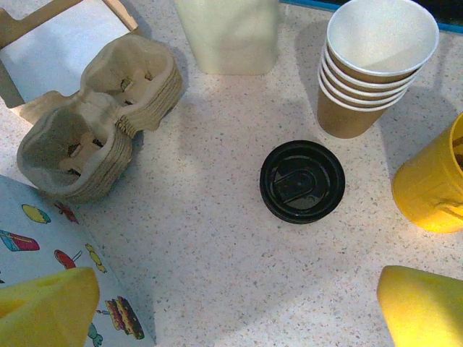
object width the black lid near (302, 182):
8.9 centimeters
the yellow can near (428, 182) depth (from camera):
25.6 centimeters
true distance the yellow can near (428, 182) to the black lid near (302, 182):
11.8 centimeters
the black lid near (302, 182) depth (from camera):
31.7 centimeters
